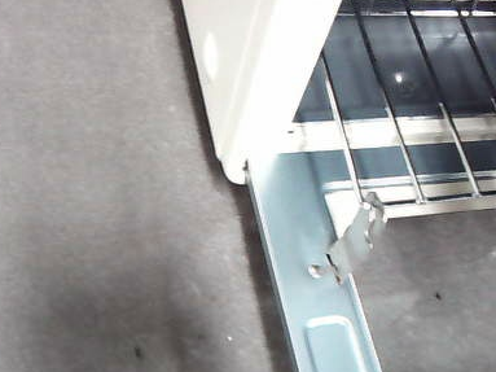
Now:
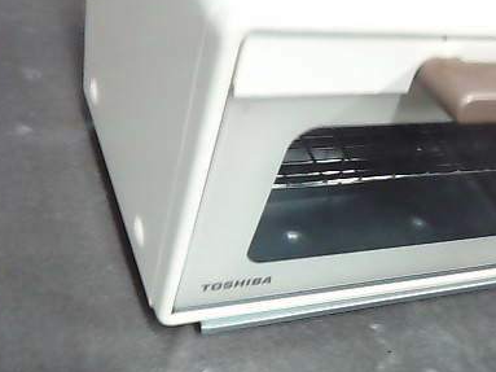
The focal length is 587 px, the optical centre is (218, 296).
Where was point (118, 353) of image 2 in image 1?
[176, 213]
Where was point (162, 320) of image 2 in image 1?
[230, 178]
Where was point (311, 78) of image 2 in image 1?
out of view
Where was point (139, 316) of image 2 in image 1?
[203, 172]
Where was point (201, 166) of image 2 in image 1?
out of view
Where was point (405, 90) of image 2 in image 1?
out of view
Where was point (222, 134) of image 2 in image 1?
out of view
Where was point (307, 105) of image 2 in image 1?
out of view
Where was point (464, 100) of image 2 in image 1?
out of view
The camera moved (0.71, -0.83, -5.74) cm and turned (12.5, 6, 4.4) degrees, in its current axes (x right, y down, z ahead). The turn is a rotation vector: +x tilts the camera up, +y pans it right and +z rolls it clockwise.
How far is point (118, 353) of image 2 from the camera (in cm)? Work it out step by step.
In image 1: (176, 213)
Lens distortion: small
With the camera's turn undone = (176, 213) rotated by (-12.5, -6, -4.4) degrees = (112, 347)
Parallax in x = 112 - 118 = -6 px, too small to triangulate
Depth by eye ≈ 33.6 cm
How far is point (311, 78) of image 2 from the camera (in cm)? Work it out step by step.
In image 1: out of view, so can't triangulate
Depth by eye ≈ 21.0 cm
